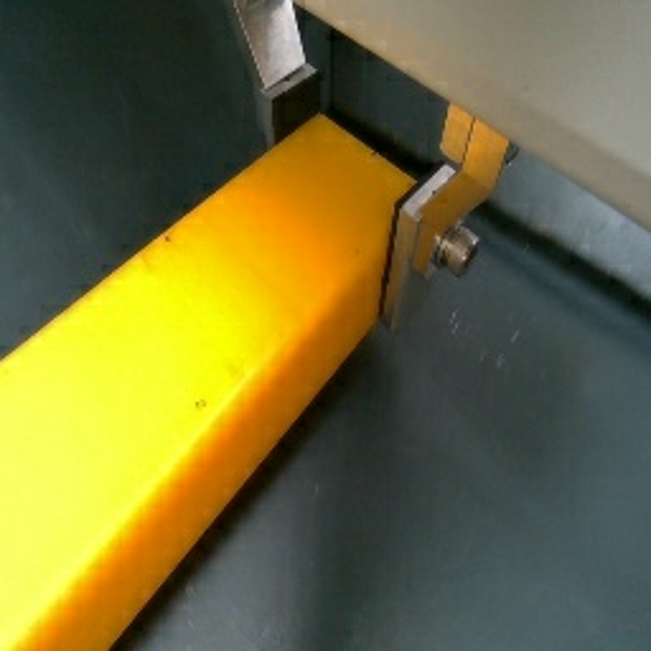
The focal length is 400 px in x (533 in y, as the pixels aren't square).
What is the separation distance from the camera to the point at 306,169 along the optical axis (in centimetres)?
12.3

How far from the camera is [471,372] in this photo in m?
0.155

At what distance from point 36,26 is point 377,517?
0.176m

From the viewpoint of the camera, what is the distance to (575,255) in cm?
17.3

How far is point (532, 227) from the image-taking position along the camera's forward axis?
0.590 ft

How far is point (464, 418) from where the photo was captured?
0.145 metres

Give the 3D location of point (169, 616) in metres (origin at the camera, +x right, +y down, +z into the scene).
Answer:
(-0.042, 0.062, 0.112)

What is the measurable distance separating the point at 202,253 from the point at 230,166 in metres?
0.093

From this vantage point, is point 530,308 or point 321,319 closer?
point 321,319

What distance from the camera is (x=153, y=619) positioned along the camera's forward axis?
11.2 cm

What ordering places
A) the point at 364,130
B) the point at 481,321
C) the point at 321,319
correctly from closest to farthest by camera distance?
the point at 321,319, the point at 481,321, the point at 364,130

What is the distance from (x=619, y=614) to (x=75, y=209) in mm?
210

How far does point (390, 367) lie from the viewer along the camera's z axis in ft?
0.506

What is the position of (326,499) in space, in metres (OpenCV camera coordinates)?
(0.003, 0.042, 0.130)

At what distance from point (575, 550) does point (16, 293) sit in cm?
20.1

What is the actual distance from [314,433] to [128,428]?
0.067 metres

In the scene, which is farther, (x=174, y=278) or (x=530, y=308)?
(x=530, y=308)

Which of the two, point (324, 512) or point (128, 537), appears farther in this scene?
point (324, 512)

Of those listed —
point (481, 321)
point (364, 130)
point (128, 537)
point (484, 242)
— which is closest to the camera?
point (128, 537)

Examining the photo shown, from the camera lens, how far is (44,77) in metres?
0.145

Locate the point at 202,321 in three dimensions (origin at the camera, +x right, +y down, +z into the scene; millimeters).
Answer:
(-29, -1, 100)

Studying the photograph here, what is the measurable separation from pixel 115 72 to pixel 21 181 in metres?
0.048

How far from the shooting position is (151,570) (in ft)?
0.312
